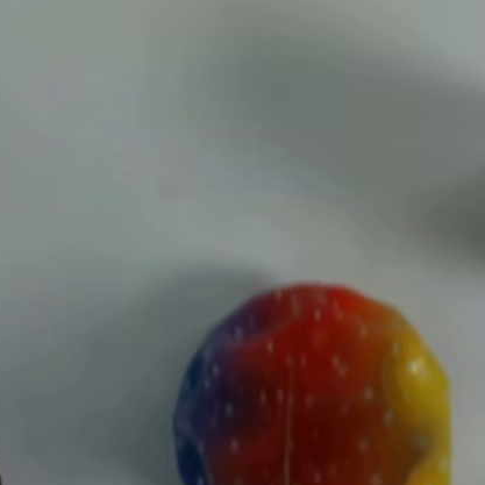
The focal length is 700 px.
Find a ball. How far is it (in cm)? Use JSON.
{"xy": [311, 413], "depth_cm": 13.6}
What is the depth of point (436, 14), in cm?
21.1
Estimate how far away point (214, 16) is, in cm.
20.2
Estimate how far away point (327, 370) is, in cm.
13.8
